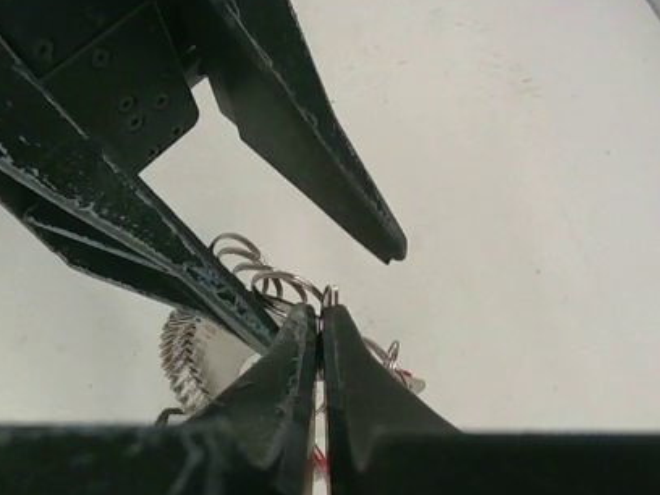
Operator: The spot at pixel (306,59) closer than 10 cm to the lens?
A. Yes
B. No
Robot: B
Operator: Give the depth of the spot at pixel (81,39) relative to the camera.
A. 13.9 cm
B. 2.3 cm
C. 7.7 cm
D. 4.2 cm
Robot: A
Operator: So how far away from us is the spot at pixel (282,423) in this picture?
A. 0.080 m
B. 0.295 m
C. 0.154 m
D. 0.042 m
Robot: A
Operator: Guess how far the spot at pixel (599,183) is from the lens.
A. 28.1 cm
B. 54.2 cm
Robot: B
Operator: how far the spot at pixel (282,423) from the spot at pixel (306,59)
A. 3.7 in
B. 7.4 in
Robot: A
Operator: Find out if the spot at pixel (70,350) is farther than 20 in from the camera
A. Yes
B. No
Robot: B
